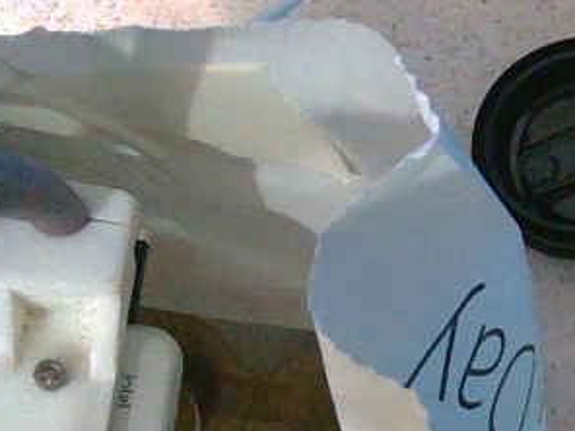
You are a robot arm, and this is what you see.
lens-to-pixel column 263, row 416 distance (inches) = 12.4
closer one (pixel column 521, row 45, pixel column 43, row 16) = pixel column 521, row 45
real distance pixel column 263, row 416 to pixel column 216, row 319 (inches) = 1.8
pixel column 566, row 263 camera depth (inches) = 12.7
